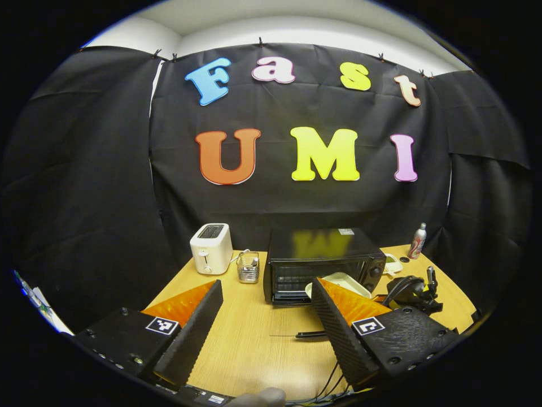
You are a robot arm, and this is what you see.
How far into the scene is pixel (252, 152), counting from the camera, in inches?
about 31.4 inches
nearer the camera? the bottle at (417, 241) or the electric oven at (324, 263)
the electric oven
Is the white dish at (341, 281) less than 8 inches from the camera? (Y/N)
N
The bottle at (417, 241) is how far from the electric oven at (324, 263), in inches?
about 20.5 inches
Let me check the distance from the toaster at (211, 247) to the white dish at (341, 281). (Unit: inches)
about 17.0 inches
How far apart, point to point, are pixel (197, 173) and pixel (217, 273), in inches?
about 20.8 inches
Checking: how far is the toaster at (211, 247) from my camera right now, in inches?
about 22.7 inches
Compute the depth of pixel (349, 103) in camera coordinates. (Unit: inches)
about 28.9 inches
